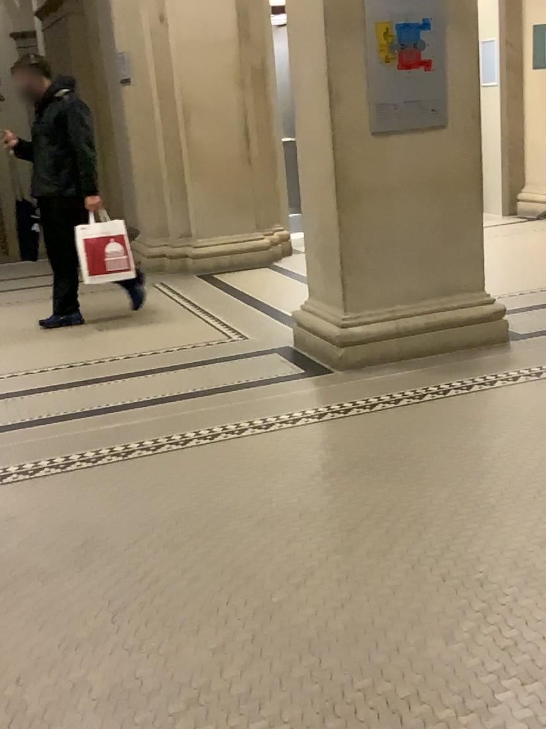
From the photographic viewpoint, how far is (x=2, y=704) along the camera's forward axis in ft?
8.32

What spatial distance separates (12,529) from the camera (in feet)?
11.9

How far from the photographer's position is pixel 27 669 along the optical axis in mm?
2679

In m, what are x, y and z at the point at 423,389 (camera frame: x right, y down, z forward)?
(0.70, 0.12, 4.76)

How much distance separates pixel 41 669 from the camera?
105 inches

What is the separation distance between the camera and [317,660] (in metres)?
2.59

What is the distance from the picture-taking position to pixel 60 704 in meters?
2.51

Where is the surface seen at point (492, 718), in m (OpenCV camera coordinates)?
(0.49, 0.80, 2.29)

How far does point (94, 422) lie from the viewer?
4.75 meters

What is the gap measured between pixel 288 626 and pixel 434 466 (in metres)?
1.22

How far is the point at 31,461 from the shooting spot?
4.30 m

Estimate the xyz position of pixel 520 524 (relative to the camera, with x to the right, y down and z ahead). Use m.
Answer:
(0.79, 0.51, 3.25)

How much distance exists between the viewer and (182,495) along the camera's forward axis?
378 centimetres
